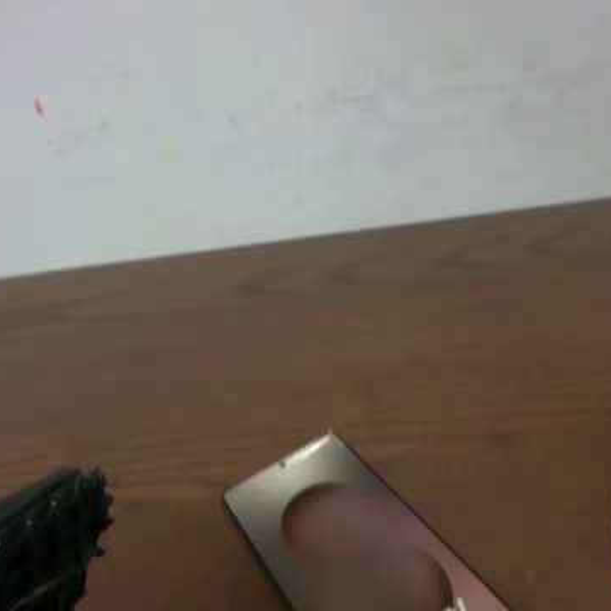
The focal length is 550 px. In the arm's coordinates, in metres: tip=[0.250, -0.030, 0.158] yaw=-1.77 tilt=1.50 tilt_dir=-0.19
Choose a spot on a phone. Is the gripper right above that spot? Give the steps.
Phone: pixel (353, 557)
Going straight down, the gripper lands: below the picture
Gap right in the picture ≈ -0.016 m
Gap up in the picture ≈ 0.106 m
Picture right, in the arm's axes = (cos(yaw), sin(yaw)) = (cos(-1.77), sin(-1.77)) = (-0.198, -0.980)
Picture up, in the arm's axes = (-sin(yaw), cos(yaw)) = (0.980, -0.198)
Move = gap right * picture right + gap up * picture up = -0.016 * (-0.198, -0.980) + 0.106 * (0.980, -0.198) = (0.107, -0.005) m
New position = tip + move = (0.250, -0.030) + (0.107, -0.005) = (0.357, -0.035) m
Distance to move = sqrt(0.107^2 + (-0.005)^2) = 0.107 m
Lined up (within 0.02 m)? 0.107 >= 0.02, so no
